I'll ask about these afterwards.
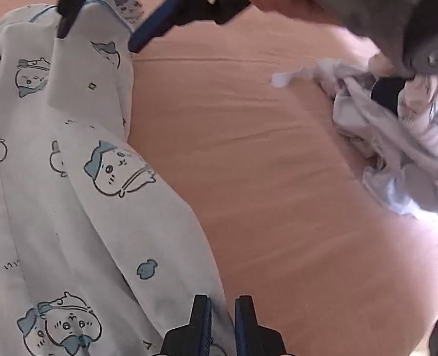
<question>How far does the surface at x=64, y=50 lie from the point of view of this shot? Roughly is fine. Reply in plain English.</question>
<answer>0.18m or so.</answer>
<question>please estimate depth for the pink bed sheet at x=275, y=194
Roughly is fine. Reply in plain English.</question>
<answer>0.22m or so.</answer>
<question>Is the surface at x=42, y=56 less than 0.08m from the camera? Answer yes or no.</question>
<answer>No.</answer>
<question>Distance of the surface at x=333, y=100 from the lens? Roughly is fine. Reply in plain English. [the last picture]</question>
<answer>The depth is 0.32m.</answer>
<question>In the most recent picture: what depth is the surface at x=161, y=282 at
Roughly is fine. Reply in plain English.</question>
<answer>That's 0.13m.</answer>
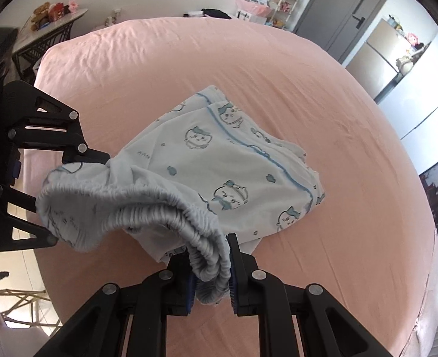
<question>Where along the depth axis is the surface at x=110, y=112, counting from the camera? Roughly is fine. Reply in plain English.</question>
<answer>That's 0.23m.</answer>
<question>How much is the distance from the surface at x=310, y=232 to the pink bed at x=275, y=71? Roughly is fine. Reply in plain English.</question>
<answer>Looks like 0.40m.</answer>
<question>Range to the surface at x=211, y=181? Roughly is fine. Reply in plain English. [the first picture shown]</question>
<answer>Depth: 0.21m.</answer>
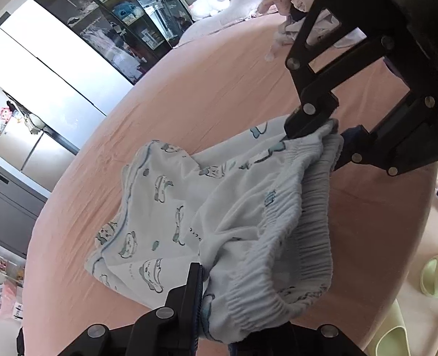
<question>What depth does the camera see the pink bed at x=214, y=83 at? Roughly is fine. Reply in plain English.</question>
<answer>0.50m.</answer>
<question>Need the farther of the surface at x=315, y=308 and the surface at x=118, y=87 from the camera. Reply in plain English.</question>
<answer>That would be the surface at x=118, y=87.</answer>
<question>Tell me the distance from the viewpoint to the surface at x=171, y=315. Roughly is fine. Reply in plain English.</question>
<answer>The depth is 0.07m.</answer>
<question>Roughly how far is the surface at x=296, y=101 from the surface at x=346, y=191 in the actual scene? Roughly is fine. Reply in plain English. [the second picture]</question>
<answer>That's roughly 0.22m.</answer>
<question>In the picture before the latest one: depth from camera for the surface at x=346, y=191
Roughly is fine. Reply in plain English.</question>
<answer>0.28m.</answer>
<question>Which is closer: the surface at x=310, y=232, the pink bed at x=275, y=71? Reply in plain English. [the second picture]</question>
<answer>The closer one is the surface at x=310, y=232.</answer>
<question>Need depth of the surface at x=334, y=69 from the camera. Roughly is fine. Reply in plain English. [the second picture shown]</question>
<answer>About 0.67m from the camera.</answer>
